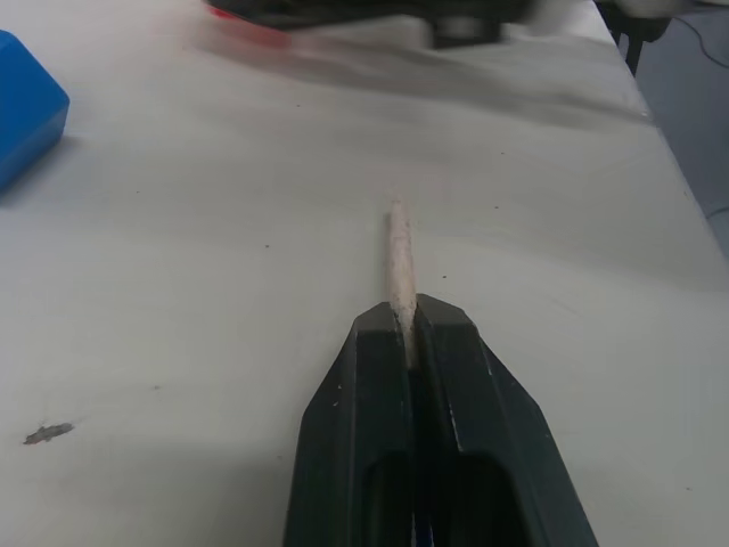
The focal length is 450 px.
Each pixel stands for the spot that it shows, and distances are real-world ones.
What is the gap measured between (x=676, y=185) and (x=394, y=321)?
5.51 inches

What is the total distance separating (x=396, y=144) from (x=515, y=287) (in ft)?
0.211

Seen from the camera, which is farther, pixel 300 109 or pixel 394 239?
pixel 300 109

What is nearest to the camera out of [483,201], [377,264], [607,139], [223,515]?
[223,515]

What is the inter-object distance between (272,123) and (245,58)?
43mm

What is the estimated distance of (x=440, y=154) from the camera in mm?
152

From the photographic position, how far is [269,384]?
96 mm

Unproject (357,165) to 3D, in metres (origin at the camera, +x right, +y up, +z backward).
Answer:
(-0.003, 0.034, -0.142)

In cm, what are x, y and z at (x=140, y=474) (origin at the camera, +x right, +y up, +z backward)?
(-4.3, -3.8, -8.4)

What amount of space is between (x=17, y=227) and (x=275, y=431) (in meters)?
0.087

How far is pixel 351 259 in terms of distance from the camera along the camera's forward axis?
0.118 m

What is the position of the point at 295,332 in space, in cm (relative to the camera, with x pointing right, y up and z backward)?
(-1.6, -1.4, -10.4)

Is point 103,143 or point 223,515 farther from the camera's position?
point 103,143

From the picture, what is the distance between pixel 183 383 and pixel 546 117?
0.525 ft

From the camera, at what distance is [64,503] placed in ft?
0.262

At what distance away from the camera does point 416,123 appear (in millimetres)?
160

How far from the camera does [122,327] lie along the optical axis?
10.1 cm

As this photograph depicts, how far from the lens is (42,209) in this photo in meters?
0.119

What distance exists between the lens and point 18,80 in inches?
4.08

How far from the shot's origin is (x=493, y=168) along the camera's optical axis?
15.1 centimetres

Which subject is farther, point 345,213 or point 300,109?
point 300,109

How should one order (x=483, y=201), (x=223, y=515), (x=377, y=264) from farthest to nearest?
(x=483, y=201), (x=377, y=264), (x=223, y=515)
